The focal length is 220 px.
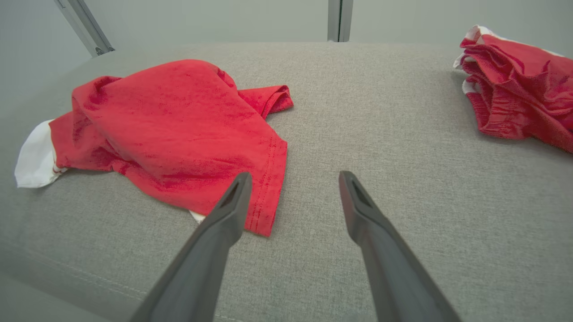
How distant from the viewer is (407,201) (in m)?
0.192

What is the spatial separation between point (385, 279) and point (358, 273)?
0.123 meters

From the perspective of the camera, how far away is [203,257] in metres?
0.067

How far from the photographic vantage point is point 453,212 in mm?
182

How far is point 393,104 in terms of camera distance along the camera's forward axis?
0.270 m

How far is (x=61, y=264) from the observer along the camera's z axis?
0.212 m

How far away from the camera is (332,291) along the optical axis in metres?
0.165

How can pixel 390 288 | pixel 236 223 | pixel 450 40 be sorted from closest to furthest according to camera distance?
pixel 390 288
pixel 236 223
pixel 450 40

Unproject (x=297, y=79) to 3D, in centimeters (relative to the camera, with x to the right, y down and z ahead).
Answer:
(1.8, -12.0, 32.7)

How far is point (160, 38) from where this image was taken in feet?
2.948

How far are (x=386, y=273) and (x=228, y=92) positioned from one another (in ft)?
0.753

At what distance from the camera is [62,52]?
767mm

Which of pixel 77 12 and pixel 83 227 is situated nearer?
pixel 83 227

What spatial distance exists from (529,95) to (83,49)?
128.0cm

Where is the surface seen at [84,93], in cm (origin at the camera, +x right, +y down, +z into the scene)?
(-20.2, -6.8, 21.6)

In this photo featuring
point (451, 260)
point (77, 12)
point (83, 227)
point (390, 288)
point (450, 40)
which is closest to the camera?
point (390, 288)

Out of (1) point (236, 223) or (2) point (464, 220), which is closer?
(1) point (236, 223)

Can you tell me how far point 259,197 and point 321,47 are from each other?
346 millimetres

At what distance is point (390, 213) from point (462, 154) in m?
0.104

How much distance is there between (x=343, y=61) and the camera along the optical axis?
0.358m

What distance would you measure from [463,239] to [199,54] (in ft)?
1.609

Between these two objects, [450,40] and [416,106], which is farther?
[450,40]

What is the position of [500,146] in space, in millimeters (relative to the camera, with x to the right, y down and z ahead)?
(220, -15, 218)
